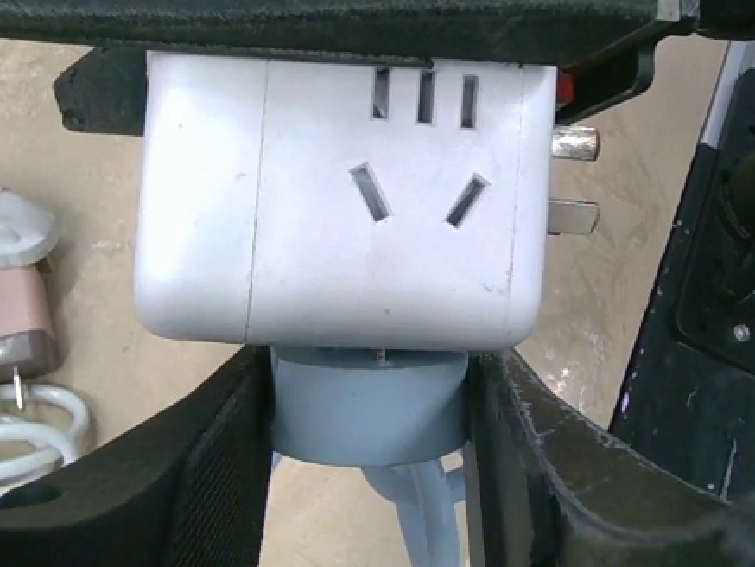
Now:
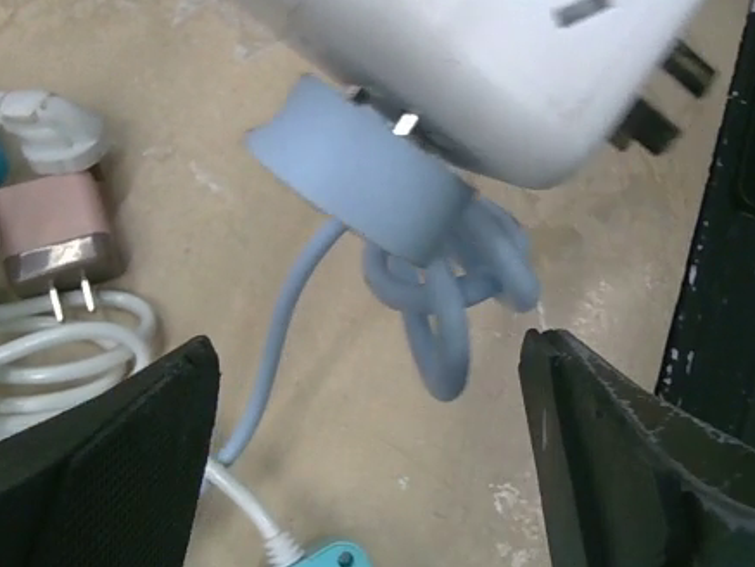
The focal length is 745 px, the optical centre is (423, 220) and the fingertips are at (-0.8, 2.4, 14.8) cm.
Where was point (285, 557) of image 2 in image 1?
out of view
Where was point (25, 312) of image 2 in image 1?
out of view
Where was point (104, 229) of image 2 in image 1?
[43, 325]
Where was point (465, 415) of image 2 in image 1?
[386, 533]
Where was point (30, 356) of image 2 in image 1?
out of view
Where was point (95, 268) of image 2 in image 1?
[29, 366]
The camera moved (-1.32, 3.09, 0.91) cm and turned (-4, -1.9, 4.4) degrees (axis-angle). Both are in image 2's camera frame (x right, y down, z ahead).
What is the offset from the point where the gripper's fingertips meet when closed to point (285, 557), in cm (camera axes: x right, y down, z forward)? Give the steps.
Same point in image 1: out of view, so can't triangulate
Depth by eye ≈ 28.9 cm
Right of the camera = (x - centre x) · depth / focal length = (285 - 423) · 28.9 / 745 = -5.4 cm
Down from the camera = (y - centre y) · depth / focal length = (557 - 220) · 28.9 / 745 = 13.1 cm
From the fingertips = (right, down, depth) - fingertips = (-5.4, 13.1, 28.9) - (-0.8, 2.4, 14.8) = (-4.6, 10.7, 14.1) cm
Would closing now pinch that exact spot? no
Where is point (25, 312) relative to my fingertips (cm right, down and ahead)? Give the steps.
Same point in image 1: out of view, so can't triangulate
Depth by eye ≈ 30.4 cm
Right of the camera ≈ -16.4 cm
Down from the camera ≈ 3.8 cm
From the fingertips = (right, down, depth) - fingertips = (-16.4, 3.8, 30.4) - (-0.8, 2.4, 14.8) = (-15.6, 1.4, 15.6) cm
Would closing now pinch that exact spot? no
